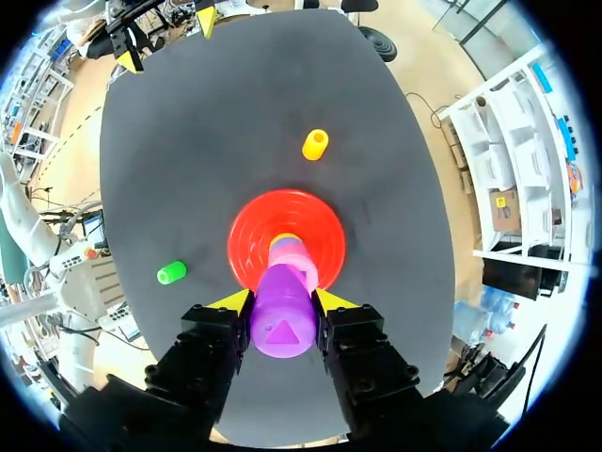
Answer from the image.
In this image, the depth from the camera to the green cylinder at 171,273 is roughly 9.7 in.
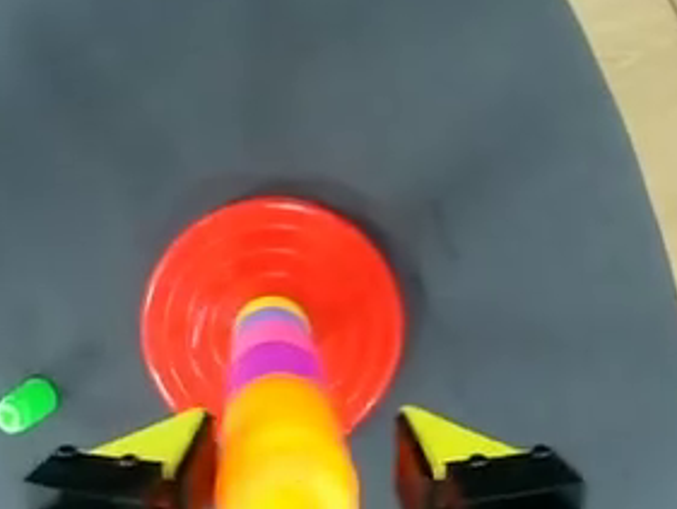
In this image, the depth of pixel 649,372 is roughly 14.2 in.
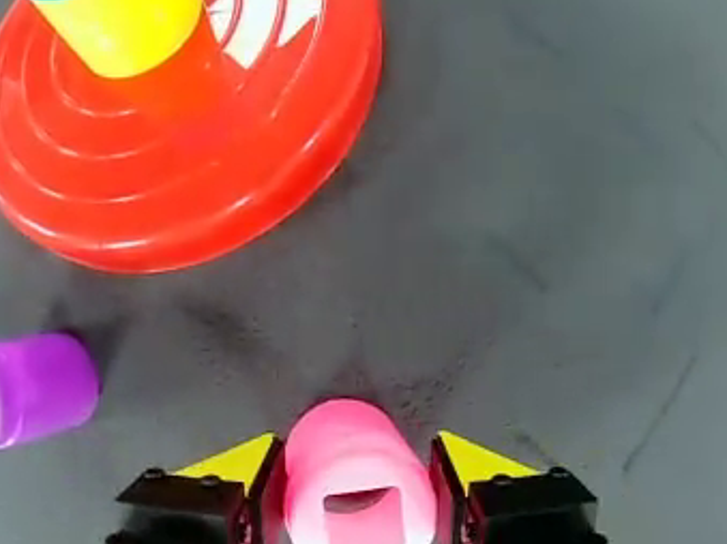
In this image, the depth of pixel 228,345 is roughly 5.6 in.
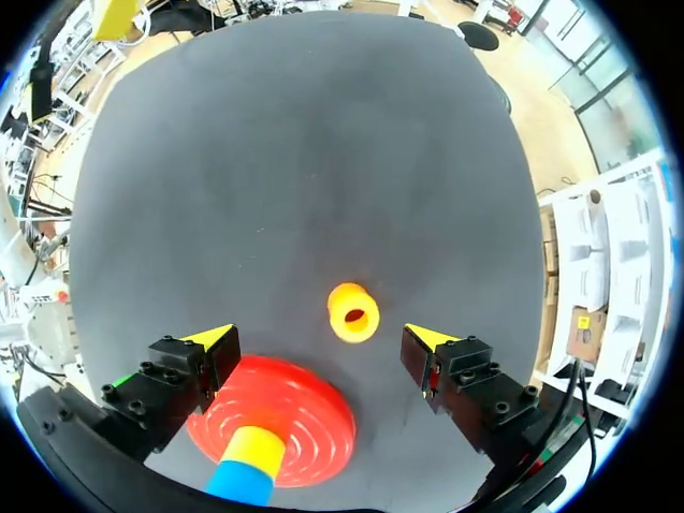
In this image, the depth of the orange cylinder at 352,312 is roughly 5.0 in.
